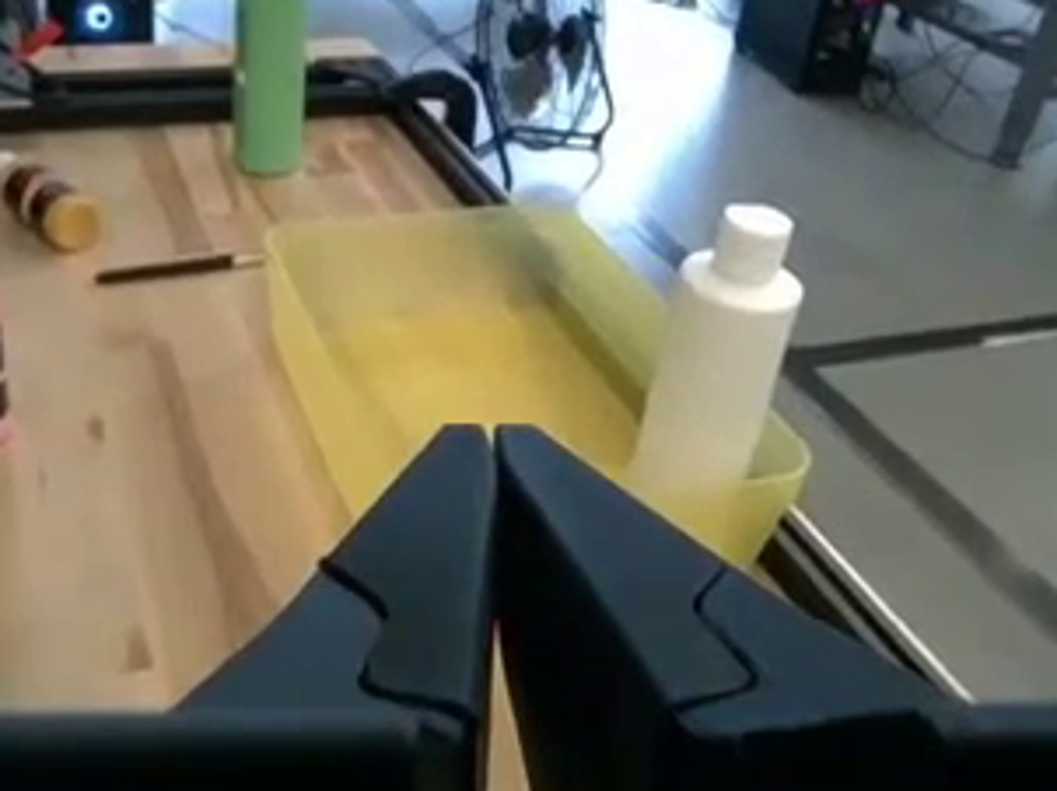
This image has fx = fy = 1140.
**Question:** Tapping the white bottle located at (736,302) on its left edge sends it which way, away from the centre or toward the centre of the image?
**Answer:** away from the centre

**Question:** To spot the white bottle located at (736,302) near the end of an edge-to-edge sweep of the photo, should the sweep begin at the left or right edge?
**Answer:** left

